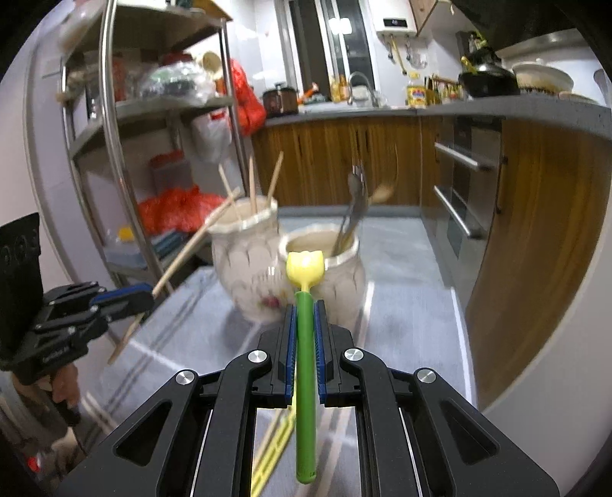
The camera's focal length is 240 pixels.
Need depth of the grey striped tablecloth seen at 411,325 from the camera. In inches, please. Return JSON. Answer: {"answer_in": 9.6}
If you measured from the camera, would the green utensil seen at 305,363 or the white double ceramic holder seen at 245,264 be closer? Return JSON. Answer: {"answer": "green utensil"}
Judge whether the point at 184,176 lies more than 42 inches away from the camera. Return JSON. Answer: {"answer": false}
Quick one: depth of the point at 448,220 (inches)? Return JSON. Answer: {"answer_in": 35.6}
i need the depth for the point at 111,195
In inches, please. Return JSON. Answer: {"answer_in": 24.5}
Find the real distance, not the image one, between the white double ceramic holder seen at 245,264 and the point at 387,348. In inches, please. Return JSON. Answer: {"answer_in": 6.8}
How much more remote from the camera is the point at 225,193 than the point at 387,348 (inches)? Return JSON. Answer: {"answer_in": 43.7}
